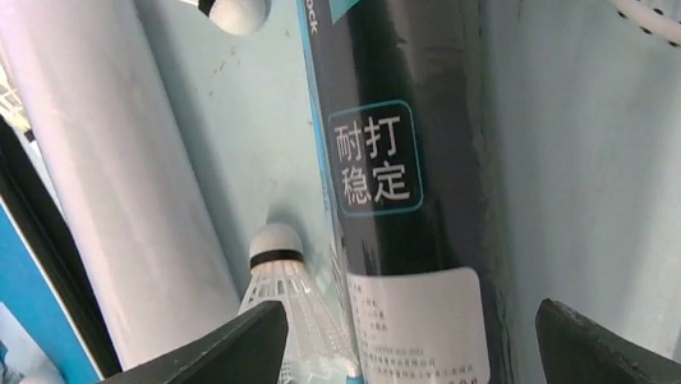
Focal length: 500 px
With a gradient filter shading the lower part of the frame, which of the white shuttlecock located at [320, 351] or the black shuttlecock tube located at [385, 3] receives heavier shading?
the white shuttlecock
Under the convention that brightness falls off with distance from the lens in a depth image, which object shows up more dimly, the black shuttlecock tube or the white shuttlecock?
the white shuttlecock
Flicking between left and right images of a stereo camera here, which would appear to jump more: the black shuttlecock tube or the white shuttlecock?
the black shuttlecock tube
